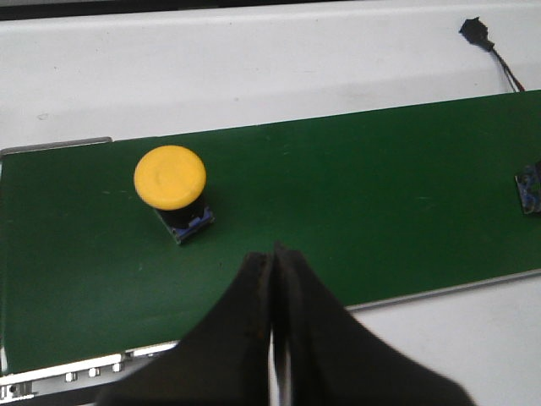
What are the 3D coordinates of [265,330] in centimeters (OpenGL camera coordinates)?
(-0.1, -3.1, -8.9)

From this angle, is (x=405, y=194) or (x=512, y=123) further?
(x=512, y=123)

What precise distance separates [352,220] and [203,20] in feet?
0.91

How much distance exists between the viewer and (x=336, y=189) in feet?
1.02

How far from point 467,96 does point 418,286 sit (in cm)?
24.4

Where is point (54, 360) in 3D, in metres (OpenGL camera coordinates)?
(-0.131, -0.106, -0.252)

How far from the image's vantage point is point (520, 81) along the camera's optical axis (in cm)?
45.2

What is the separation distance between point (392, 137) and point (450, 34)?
0.22 m

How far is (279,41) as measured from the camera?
17.42 inches

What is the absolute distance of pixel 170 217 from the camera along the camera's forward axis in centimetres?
24.3

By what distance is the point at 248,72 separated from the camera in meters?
0.42

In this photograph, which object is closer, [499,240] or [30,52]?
[499,240]

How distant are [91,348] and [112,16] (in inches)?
13.00

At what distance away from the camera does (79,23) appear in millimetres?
425

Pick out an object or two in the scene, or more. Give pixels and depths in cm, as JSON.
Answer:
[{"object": "belt", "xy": [355, 194], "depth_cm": 31.1}, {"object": "yellow button", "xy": [170, 178], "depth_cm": 21.8}]

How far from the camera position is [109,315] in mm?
265

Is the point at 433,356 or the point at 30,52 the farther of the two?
the point at 30,52

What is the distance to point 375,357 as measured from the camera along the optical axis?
67 mm
